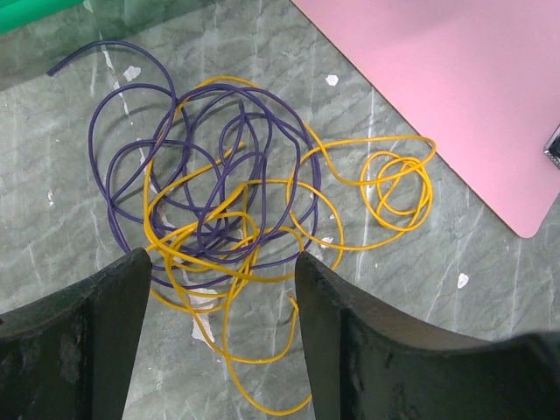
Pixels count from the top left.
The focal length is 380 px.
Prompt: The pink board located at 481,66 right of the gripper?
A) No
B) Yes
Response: B

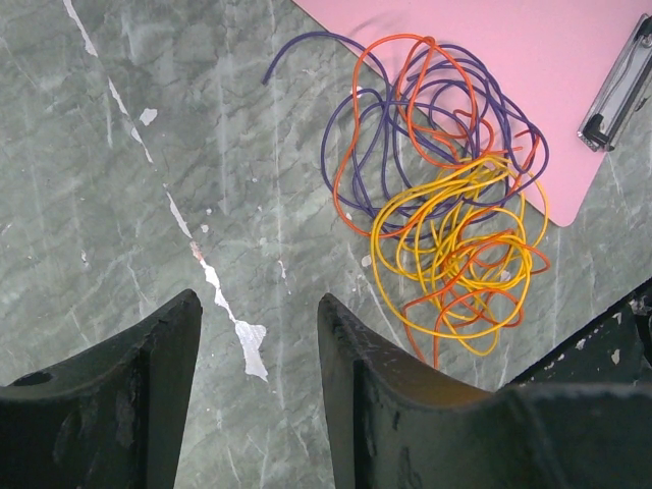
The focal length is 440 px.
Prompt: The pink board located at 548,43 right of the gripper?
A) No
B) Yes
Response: B

